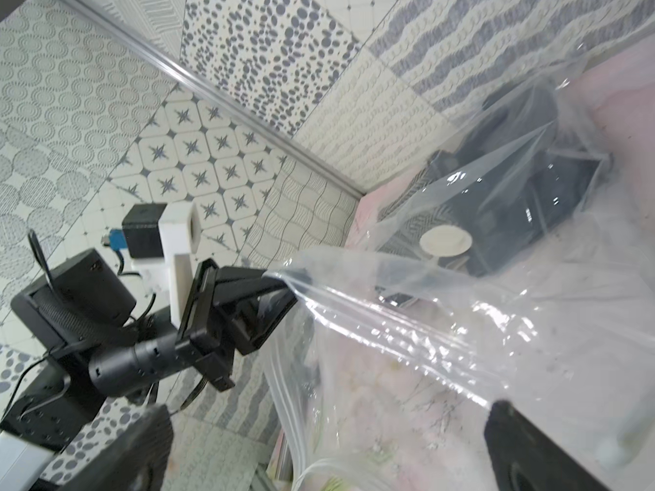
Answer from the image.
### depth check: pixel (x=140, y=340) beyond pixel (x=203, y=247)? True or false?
False

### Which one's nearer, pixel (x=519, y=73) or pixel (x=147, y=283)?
Pixel (x=147, y=283)

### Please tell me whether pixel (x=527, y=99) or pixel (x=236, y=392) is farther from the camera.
Pixel (x=236, y=392)

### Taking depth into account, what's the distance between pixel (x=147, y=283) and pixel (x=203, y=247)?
0.59 meters

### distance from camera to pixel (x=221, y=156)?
0.87 meters

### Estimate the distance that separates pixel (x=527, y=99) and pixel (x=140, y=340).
0.56 meters

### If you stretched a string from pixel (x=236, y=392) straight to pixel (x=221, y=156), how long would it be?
0.56 meters

